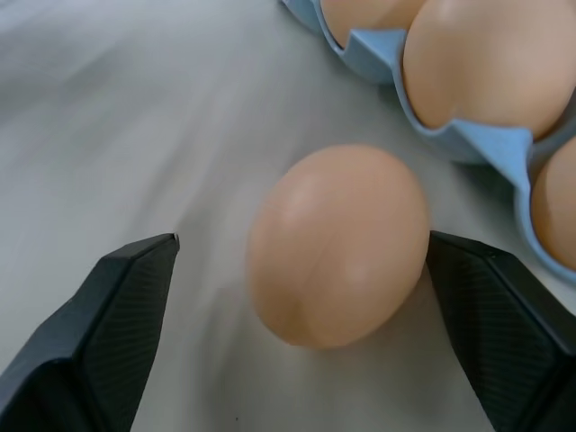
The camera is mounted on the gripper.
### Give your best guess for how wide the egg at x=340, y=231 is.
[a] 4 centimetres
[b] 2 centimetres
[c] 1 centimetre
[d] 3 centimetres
[a] 4 centimetres

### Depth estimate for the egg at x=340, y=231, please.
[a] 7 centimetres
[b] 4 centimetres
[a] 7 centimetres

